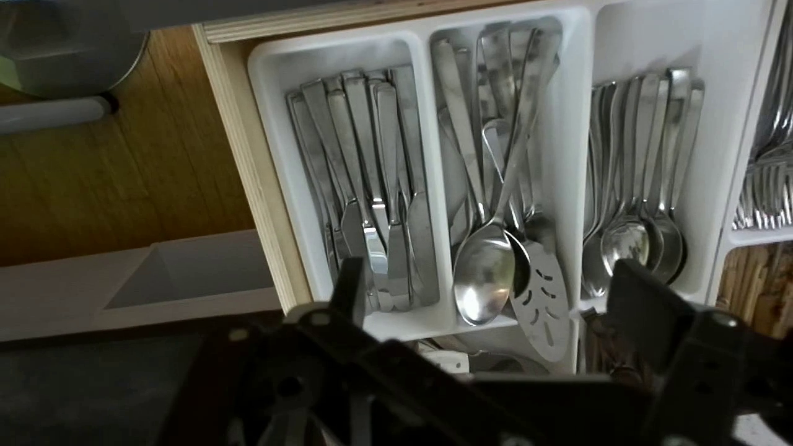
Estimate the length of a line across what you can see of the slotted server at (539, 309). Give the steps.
Physical span ≈ 11.8 cm
Edge pixels: (530, 241), (547, 361)
Span in pixels = √((547 - 530)² + (361 - 241)²) = 121 px
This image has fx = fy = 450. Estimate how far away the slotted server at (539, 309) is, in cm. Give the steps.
Depth = focal length × physical span / span in pixels = 450 × 11.8 / 121 = 43.9 cm
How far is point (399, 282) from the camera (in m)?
0.435
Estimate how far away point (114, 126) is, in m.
1.105
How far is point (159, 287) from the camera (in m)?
1.076
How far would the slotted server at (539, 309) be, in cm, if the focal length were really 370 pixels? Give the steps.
Depth = focal length × physical span / span in pixels = 370 × 11.8 / 121 = 36.1 cm
